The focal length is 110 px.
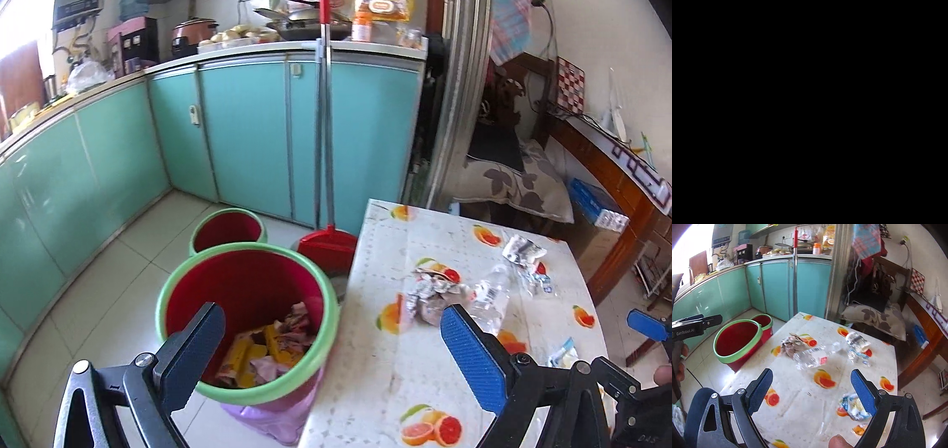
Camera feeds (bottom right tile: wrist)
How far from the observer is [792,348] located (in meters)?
0.332

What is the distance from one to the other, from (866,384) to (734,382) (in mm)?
360

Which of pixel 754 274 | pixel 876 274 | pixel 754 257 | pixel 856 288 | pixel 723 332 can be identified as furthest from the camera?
pixel 754 257

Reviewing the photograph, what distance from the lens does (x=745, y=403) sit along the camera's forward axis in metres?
0.057

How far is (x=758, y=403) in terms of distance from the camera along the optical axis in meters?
0.071

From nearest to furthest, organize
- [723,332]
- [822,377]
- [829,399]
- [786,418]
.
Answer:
[786,418], [829,399], [822,377], [723,332]

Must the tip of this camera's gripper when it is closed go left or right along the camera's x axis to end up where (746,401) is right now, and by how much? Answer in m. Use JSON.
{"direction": "left", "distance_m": 0.048}

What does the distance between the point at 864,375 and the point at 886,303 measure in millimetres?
727

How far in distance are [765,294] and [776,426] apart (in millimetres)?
1265

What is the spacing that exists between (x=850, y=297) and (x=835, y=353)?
543 mm

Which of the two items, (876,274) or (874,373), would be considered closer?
(874,373)

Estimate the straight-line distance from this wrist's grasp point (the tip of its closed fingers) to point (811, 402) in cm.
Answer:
17.8

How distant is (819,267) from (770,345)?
2.039ft

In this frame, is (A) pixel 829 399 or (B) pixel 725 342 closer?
(A) pixel 829 399

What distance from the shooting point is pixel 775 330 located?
1115 mm

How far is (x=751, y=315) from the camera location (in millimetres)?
1327

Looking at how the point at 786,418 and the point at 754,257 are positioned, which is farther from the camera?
the point at 754,257

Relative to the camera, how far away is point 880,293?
0.839m

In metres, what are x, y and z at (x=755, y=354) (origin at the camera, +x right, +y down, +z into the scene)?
(-0.196, 0.050, 0.350)

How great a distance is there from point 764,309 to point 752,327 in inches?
37.58

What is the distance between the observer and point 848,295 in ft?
2.230

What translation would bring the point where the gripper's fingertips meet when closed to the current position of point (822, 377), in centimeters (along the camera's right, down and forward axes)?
(3.5, 7.6, 17.9)

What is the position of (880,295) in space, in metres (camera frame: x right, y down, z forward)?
(0.691, -0.444, 0.807)

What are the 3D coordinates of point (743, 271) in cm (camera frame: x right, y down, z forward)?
(-91.4, -94.6, 102.1)

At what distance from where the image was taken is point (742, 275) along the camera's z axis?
1034 millimetres

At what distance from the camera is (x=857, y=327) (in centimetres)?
75.8

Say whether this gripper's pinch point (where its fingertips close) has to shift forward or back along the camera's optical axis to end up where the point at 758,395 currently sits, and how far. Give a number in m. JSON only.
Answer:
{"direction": "back", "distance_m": 0.055}
